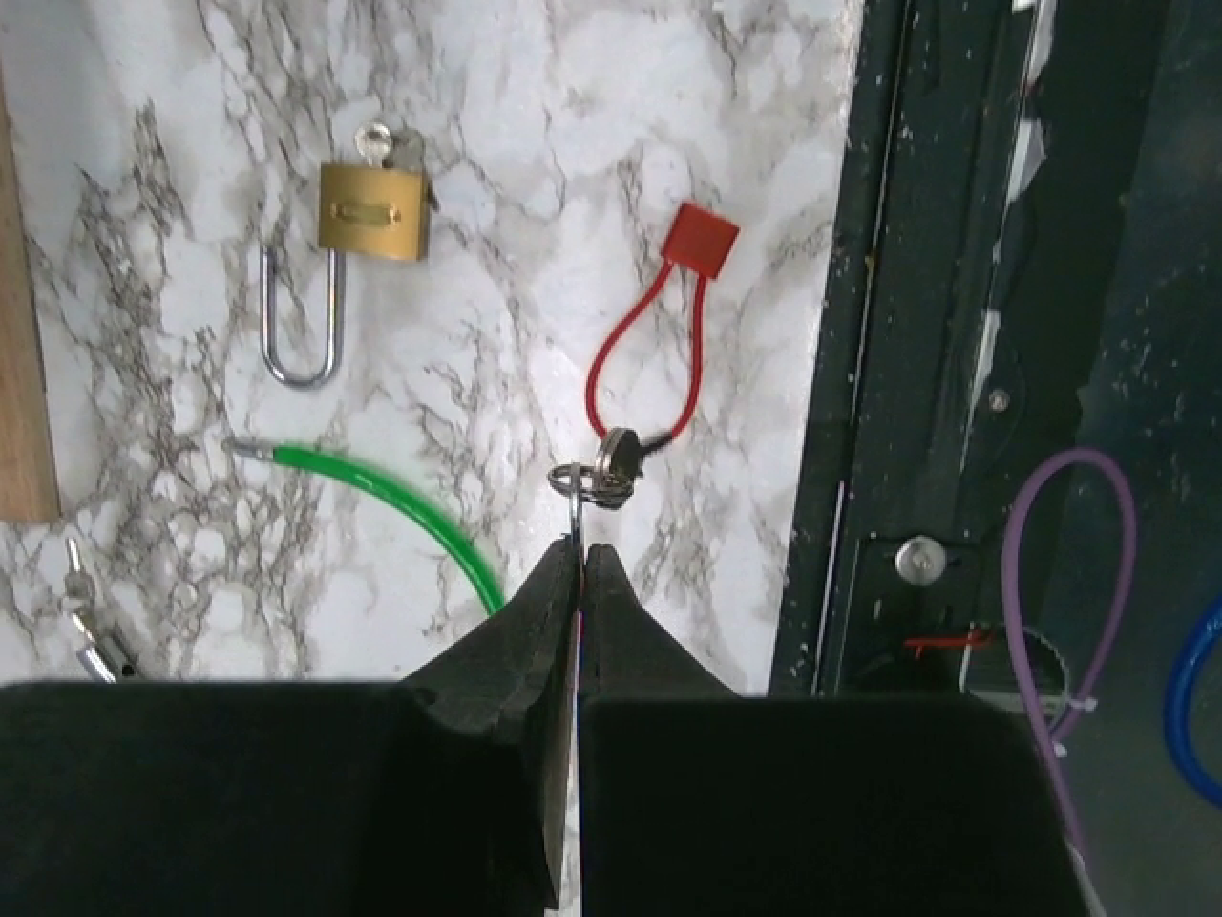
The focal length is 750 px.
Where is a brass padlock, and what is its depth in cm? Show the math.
Position in the image: (371, 205)
Edge pixels: (370, 253), (380, 125)
Span in pixels = sqrt((380 - 370)^2 + (253 - 125)^2) = 128 px
Real span ≈ 6.9 cm
Distance = focal length * real span / span in pixels = 750 * 6.9 / 128 = 40.4 cm
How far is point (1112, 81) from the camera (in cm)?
37.5
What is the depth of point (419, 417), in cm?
44.1
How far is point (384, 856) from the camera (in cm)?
3.6
